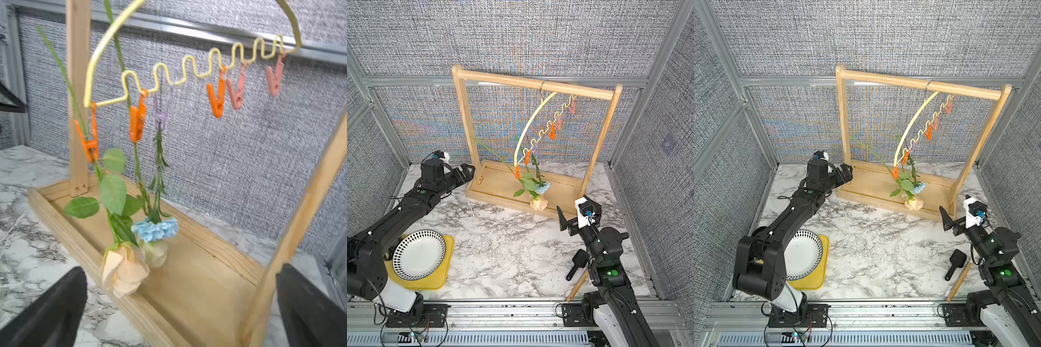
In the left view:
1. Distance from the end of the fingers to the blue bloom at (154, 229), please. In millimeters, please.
My estimate: 220 mm.
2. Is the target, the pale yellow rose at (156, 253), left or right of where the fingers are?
Should be left.
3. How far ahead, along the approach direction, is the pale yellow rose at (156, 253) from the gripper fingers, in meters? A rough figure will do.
Looks like 0.19 m.
